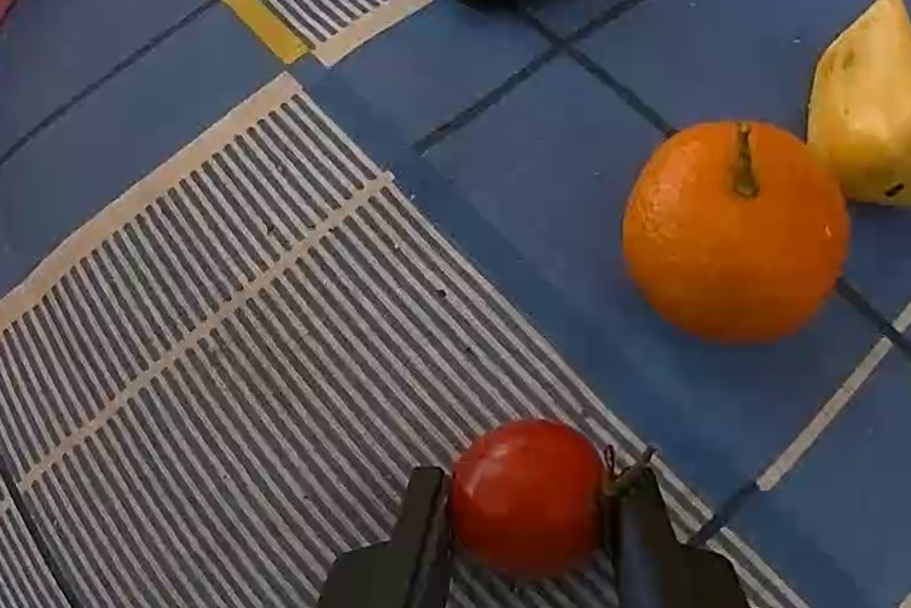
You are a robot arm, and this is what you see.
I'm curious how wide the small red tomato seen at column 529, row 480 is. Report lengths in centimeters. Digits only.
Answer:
2
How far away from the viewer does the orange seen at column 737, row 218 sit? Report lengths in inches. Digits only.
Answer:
4
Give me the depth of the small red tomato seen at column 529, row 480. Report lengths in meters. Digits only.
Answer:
0.11
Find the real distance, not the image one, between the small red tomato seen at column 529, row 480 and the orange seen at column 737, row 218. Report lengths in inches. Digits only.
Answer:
2
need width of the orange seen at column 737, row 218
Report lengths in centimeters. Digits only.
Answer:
4
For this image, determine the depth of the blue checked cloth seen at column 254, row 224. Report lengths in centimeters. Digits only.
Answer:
15
